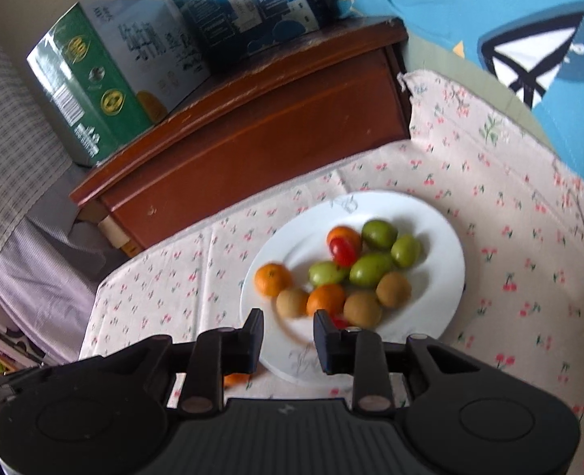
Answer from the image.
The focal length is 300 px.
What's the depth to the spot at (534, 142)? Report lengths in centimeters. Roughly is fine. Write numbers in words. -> Fifteen centimetres.
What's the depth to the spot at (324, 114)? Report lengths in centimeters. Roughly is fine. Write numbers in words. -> Thirty-four centimetres.
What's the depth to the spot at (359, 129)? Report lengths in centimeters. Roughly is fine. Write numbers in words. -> Thirty-six centimetres.
